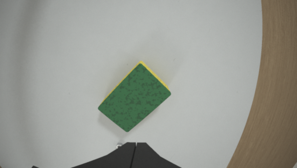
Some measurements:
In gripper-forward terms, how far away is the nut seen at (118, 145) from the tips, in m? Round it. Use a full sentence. For the fingertips to be even with the nut seen at (118, 145), the arm must advance 0.12 m.
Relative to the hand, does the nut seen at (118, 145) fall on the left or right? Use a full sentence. To reach the nut seen at (118, 145), the hand has to go left.
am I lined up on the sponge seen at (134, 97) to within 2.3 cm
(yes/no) yes
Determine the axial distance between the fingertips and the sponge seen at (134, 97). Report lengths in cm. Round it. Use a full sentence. The forward distance from the fingertips along the approach axis to the sponge seen at (134, 97) is 9 cm.
